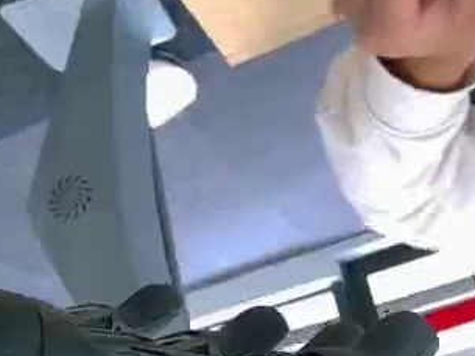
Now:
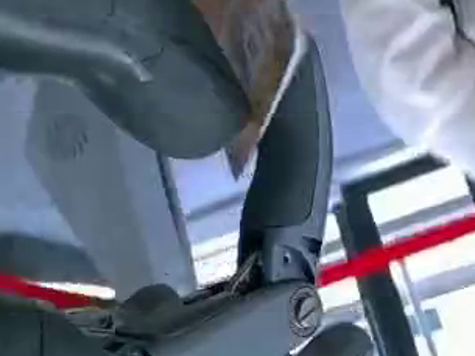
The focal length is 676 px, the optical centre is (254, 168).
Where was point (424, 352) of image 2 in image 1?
out of view
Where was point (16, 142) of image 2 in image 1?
[12, 201]
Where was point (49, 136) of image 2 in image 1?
[50, 193]
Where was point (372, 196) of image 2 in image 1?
[372, 276]
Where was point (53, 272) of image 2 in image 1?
hidden
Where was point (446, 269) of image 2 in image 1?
[442, 354]
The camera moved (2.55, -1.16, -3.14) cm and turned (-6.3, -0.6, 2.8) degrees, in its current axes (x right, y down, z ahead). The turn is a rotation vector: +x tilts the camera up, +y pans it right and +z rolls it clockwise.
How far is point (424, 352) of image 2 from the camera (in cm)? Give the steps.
Match in image 1: out of view, so can't triangulate
Depth ≈ 320.1 cm
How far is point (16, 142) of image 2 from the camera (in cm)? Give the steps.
Match in image 1: (12, 201)
Lens distortion: small
Corrected for the turn = (12, 201) rotated by (6.3, 0.6, -2.8) degrees = (20, 138)
Shift in x = 20 - 16 = 4 px, too small to triangulate
Depth ≈ 234.1 cm
